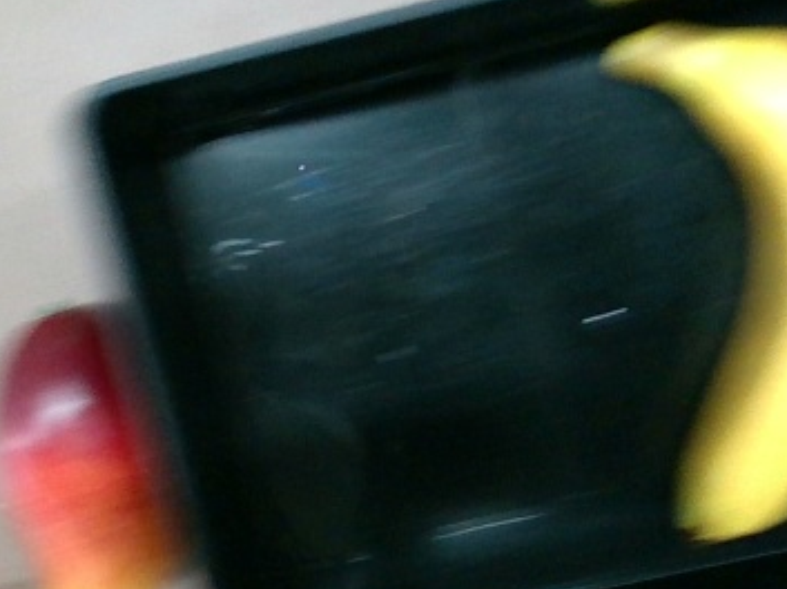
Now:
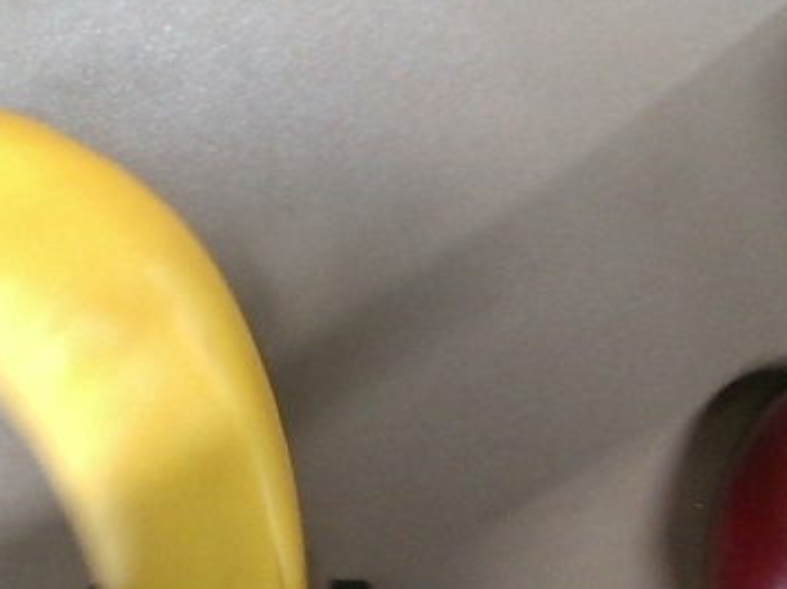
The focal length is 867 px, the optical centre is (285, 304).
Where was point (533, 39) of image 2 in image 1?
out of view
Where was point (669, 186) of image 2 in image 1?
[41, 189]
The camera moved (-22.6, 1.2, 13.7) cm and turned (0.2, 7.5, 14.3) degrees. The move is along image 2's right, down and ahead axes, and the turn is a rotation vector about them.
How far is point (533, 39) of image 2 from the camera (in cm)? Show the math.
In image 1: out of view, so can't triangulate
Depth ~ 17.3 cm
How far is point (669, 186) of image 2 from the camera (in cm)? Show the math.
In image 1: (41, 189)
Lens distortion: small
Without the rotation = (41, 189) rotated by (-0.2, -7.5, -14.3) degrees = (-108, 268)
Parallax in x = -108 - 669 = -777 px
Pixels from centre = -108 - 285 = -393 px
Depth = (focal length * move right - pixels from centre * move ahead) / parallax = (867 * (-22.6) - (-393) * 13.7) / (-777) = (-19594.2 - (-5384.1)) / (-777) = -14210.1 / (-777) = 18.3 cm
